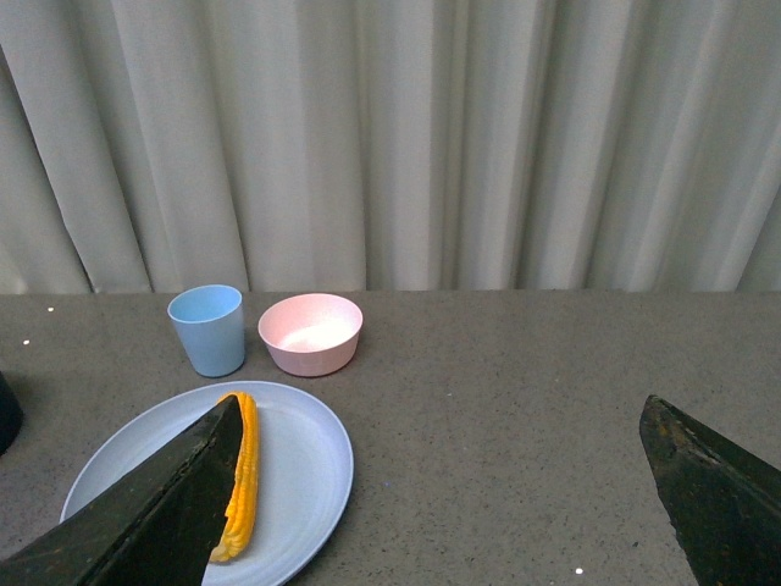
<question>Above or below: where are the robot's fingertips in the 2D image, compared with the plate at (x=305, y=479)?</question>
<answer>above</answer>
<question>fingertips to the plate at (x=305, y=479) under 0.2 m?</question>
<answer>no</answer>
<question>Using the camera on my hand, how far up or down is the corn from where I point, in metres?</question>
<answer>down 0.243 m</answer>
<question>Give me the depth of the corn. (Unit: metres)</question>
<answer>0.359 m</answer>
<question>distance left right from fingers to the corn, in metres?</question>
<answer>left 0.119 m</answer>
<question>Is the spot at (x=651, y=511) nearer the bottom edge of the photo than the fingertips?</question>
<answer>yes</answer>
